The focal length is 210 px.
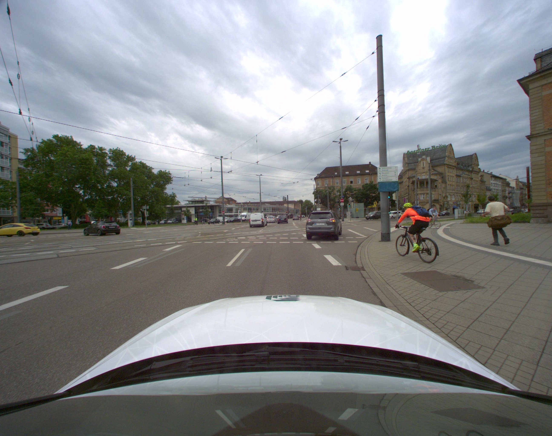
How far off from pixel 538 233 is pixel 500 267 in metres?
8.48

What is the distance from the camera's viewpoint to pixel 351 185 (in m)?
67.4

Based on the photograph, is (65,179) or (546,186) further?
(65,179)

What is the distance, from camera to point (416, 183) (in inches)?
2823

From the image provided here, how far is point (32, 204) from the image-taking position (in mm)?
39295

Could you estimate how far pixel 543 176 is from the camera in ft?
49.6

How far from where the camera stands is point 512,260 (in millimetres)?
5449

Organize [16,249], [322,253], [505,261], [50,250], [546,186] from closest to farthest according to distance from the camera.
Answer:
[505,261] → [322,253] → [50,250] → [16,249] → [546,186]

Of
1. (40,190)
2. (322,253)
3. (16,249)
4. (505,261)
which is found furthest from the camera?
(40,190)

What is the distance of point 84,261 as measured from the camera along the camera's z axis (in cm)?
697

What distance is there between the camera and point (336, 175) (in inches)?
3031

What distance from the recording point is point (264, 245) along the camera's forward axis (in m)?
10.0

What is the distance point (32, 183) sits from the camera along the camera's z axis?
40072mm

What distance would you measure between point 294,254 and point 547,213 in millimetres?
20325

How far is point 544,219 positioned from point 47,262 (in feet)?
92.9

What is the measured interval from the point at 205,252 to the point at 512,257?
9779 mm

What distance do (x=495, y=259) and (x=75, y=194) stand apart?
75184 millimetres

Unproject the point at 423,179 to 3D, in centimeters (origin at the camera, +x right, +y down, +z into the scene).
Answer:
(4782, -1231, 6877)

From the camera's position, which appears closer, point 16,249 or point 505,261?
point 505,261

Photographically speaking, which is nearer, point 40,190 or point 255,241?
point 255,241

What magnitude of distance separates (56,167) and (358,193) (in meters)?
75.6

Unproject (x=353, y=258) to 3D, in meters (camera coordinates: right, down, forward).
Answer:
(2.51, 1.39, 7.05)

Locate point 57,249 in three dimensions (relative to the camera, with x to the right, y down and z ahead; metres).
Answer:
(-10.89, 1.58, 10.12)
